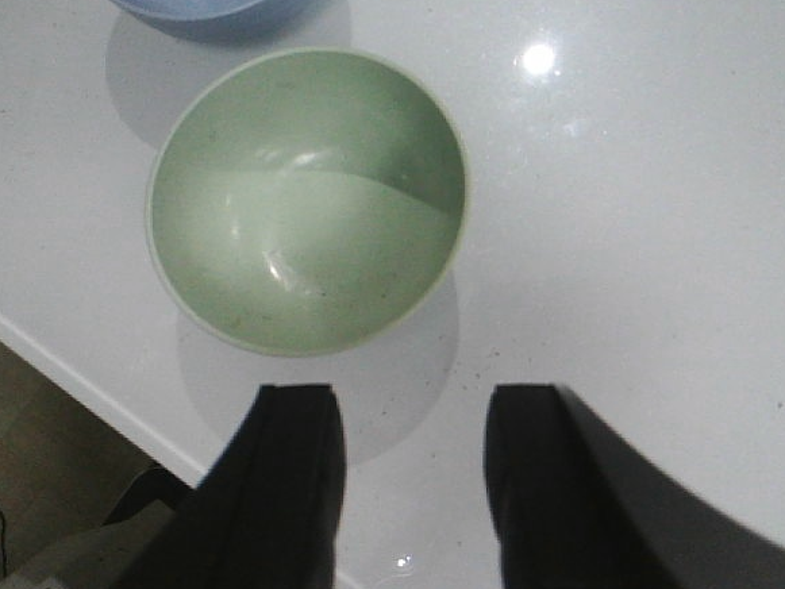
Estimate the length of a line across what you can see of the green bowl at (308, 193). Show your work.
Real span ≈ 12.7 cm
Edges: (149, 201), (465, 201)
Span in the image = 465 - 149 = 316 px
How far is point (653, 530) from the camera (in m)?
0.07
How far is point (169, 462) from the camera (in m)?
0.31
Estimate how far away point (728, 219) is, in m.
0.31
